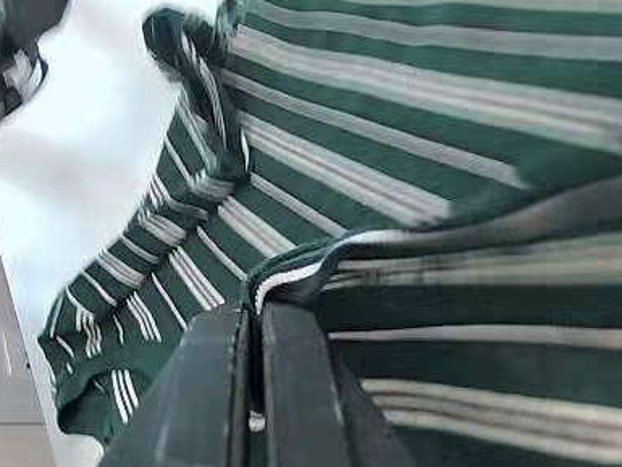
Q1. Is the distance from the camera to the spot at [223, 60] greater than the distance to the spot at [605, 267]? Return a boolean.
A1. True

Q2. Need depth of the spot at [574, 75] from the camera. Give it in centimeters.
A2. 13.9 cm

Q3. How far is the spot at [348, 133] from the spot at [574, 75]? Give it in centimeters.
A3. 7.6 cm

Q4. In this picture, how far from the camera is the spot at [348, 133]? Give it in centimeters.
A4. 19.6 cm

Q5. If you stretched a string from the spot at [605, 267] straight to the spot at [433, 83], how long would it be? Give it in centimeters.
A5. 7.9 cm

